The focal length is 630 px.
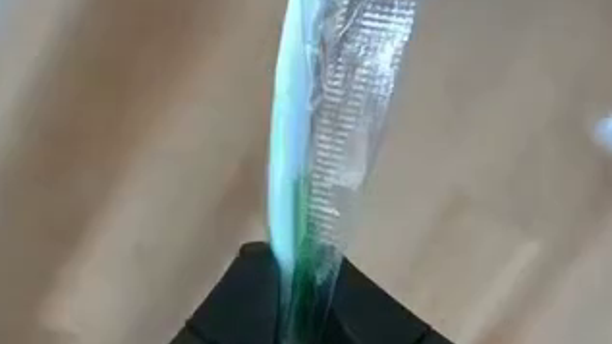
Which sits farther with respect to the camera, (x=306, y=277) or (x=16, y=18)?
(x=16, y=18)

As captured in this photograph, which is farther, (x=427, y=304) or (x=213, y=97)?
(x=427, y=304)

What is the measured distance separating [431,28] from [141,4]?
0.318ft

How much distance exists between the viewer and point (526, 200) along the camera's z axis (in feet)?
0.767

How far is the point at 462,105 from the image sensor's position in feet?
0.734

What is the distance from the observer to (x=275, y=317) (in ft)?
0.257

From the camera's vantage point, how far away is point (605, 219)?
0.239m

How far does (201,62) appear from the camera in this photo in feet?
0.683

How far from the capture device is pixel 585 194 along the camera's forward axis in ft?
0.774

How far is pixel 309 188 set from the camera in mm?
105

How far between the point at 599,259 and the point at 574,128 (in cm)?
5.1

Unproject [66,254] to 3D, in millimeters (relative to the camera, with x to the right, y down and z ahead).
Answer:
(-86, 29, 215)

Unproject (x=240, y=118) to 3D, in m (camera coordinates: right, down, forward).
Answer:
(-0.023, -0.018, 0.214)

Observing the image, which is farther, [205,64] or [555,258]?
[555,258]

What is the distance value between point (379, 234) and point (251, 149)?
0.182 ft

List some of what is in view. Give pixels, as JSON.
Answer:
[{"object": "green wrapped toothbrush", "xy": [325, 55]}]

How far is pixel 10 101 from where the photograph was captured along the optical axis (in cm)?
20.1

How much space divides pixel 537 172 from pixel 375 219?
0.059 metres
